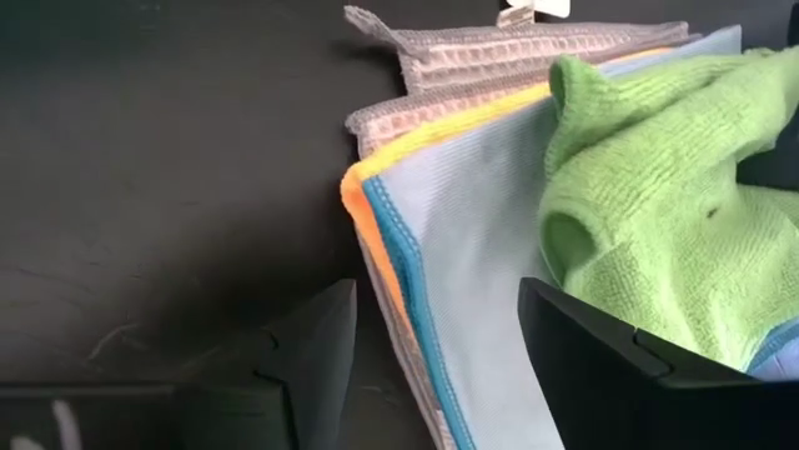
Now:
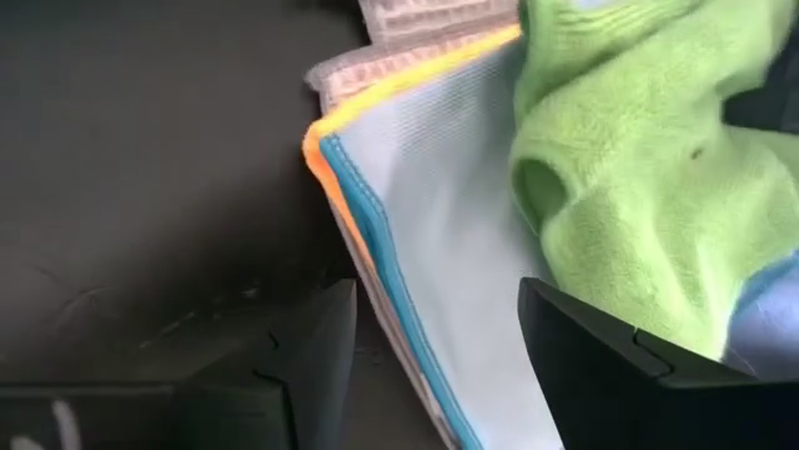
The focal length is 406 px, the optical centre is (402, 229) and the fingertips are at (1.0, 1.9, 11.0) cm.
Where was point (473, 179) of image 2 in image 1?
[501, 227]
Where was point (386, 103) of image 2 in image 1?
[423, 149]
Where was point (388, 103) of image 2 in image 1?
[425, 150]
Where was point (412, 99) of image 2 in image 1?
[447, 147]
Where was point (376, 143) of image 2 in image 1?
[414, 187]
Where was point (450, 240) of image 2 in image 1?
[476, 284]
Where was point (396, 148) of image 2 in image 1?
[432, 193]
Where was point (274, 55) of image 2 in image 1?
[314, 101]
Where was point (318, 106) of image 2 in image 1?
[356, 149]
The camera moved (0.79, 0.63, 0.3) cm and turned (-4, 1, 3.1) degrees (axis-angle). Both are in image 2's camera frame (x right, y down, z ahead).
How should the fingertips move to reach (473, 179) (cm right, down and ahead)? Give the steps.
Same point in image 1: (501, 227)
Lens distortion: small
Corrected for the turn = (501, 227) rotated by (4, -1, -3.1) degrees = (493, 194)
Disparity in x = 493 - 473 = 20 px
Pixels from centre = 493 - 402 = 91 px
Depth = (focal length * move right - pixels from centre * move ahead) / disparity = (406 * 0.79 - 91 * 0.3) / 20 = (320.74 - 27.3) / 20 = 293.44 / 20 = 14.7 cm
Right of the camera = (x - centre x) * depth / focal length = (473 - 402) * 14.7 / 406 = 2.6 cm
Down from the camera = (y - centre y) * depth / focal length = (179 - 229) * 14.7 / 406 = -1.8 cm
Offset = (right, down, depth) - fingertips = (2.6, -1.8, 14.7) - (1.0, 1.9, 11.0) = (1.6, -3.7, 3.7) cm
Between the fingers? no
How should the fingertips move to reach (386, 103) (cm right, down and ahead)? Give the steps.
Same point in image 1: (423, 149)
Lens distortion: small
Corrected for the turn = (423, 149) rotated by (4, -1, -3.1) degrees = (411, 118)
Disparity in x = 411 - 386 = 25 px
Pixels from centre = 411 - 402 = 9 px
Depth = (focal length * move right - pixels from centre * move ahead) / disparity = (406 * 0.79 - 9 * 0.3) / 25 = (320.74 - 2.7) / 25 = 318.04 / 25 = 12.7 cm
Right of the camera = (x - centre x) * depth / focal length = (386 - 402) * 12.7 / 406 = -0.5 cm
Down from the camera = (y - centre y) * depth / focal length = (103 - 229) * 12.7 / 406 = -3.9 cm
Offset = (right, down, depth) - fingertips = (-0.5, -3.9, 12.7) - (1.0, 1.9, 11.0) = (-1.5, -5.8, 1.7) cm
Between the fingers? no
